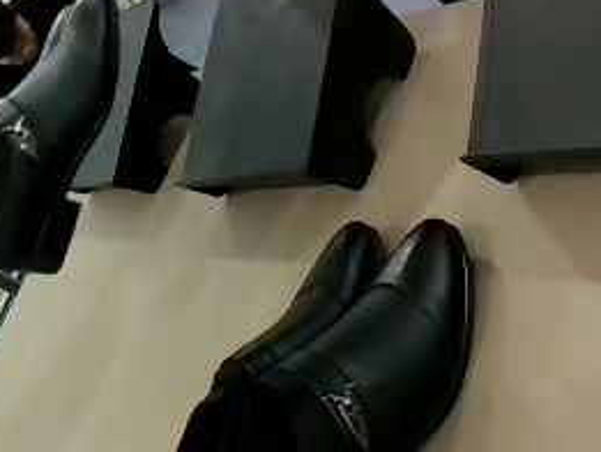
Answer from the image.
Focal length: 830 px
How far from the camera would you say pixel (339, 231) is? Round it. Pixel (339, 231) sits about 26 in away.
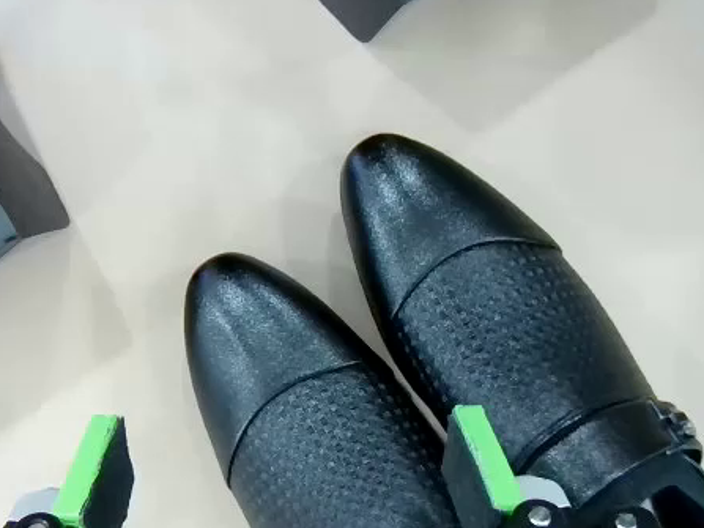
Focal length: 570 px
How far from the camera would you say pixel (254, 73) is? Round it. Pixel (254, 73) sits about 11 in away.
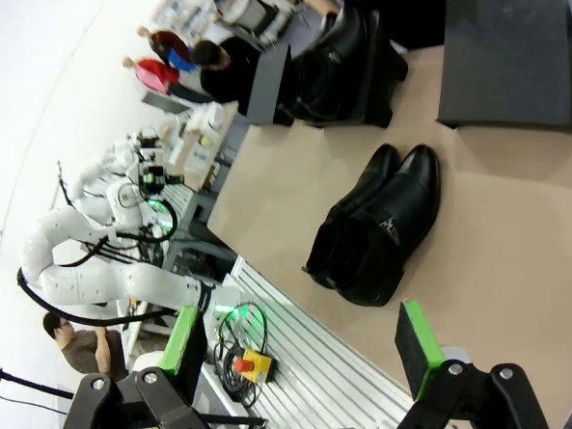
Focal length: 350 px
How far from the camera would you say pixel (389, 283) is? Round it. Pixel (389, 283) sits about 20 in away.
